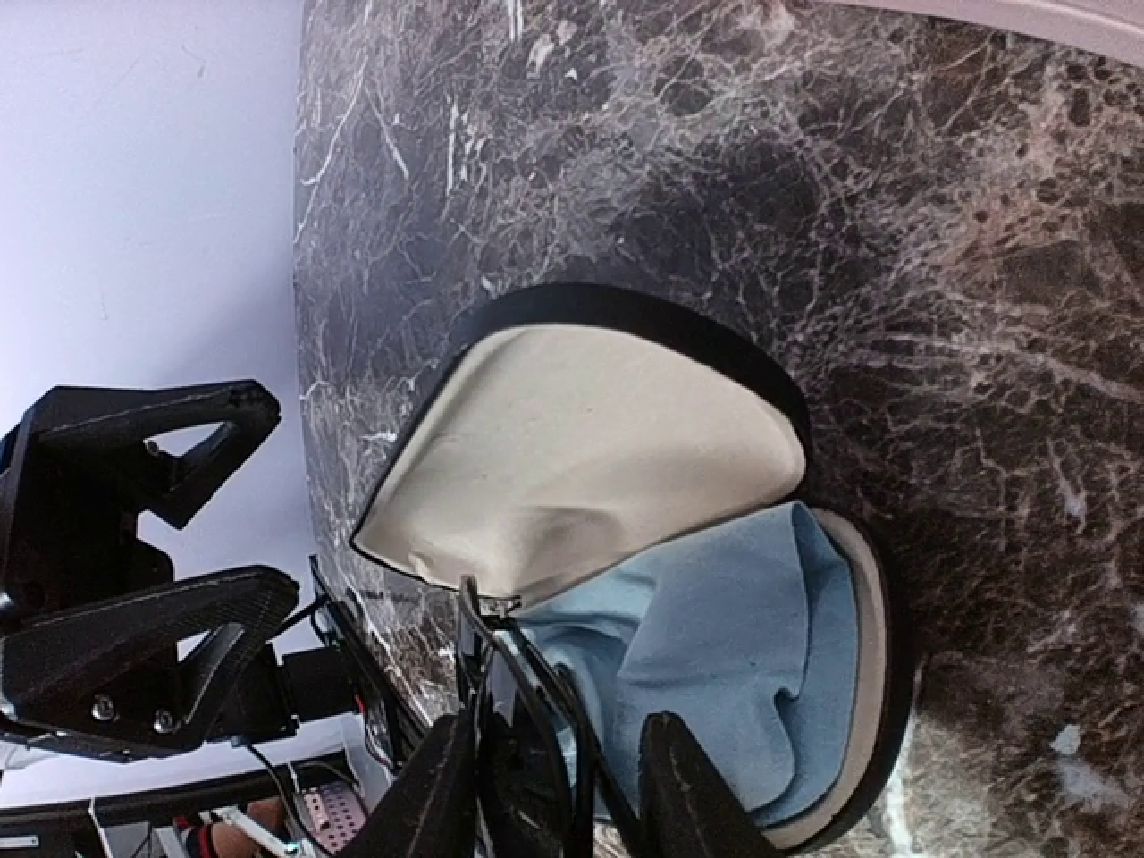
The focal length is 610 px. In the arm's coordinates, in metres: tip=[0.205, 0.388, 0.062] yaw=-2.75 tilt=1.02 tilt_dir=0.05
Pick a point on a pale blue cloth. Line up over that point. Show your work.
Pale blue cloth: at (724, 626)
Spot straight below the gripper: (765, 647)
Offset right in the picture ≈ 0.012 m (measured in the arm's xy plane; from this camera angle, the point appears left of the landing spot)
Offset up in the picture ≈ 0.019 m
Picture right, in the arm's axes = (cos(yaw), sin(yaw)) = (cos(-2.75), sin(-2.75)) = (-0.924, -0.382)
Picture up, in the arm's axes = (-sin(yaw), cos(yaw)) = (0.382, -0.924)
Move = offset right × picture right + offset up × picture up = 0.012 × (-0.924, -0.382) + 0.019 × (0.382, -0.924) = (-0.004, -0.022) m
Goal = tip + move = (0.205, 0.388) + (-0.004, -0.022) = (0.201, 0.366) m
Distance to move = √((-0.004)² + (-0.022)²) = 0.022 m
Already lined up (within 0.02 m)? 0.022 ≥ 0.02, so no
